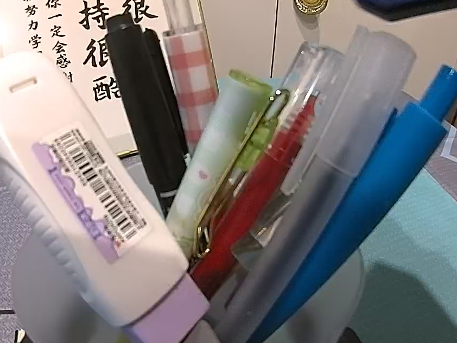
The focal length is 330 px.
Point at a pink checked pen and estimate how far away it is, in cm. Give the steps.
Pixel: (190, 82)
Opposite edges: (169, 68), (211, 58)
Apparent size = √((211 − 169)² + (68 − 58)²) = 43 px
Actual size ≈ 1.0 cm
Distance = focal length × actual size ÷ apparent size = 330 × 1.0 ÷ 43 = 7.7 cm
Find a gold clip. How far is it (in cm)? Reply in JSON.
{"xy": [204, 237], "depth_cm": 7.5}
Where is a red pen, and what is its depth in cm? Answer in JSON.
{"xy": [264, 190], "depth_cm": 6.5}
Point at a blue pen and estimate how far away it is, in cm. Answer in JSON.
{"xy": [373, 201], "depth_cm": 5.6}
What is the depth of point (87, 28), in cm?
22.5
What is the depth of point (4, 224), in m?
0.202
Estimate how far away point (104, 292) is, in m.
0.063
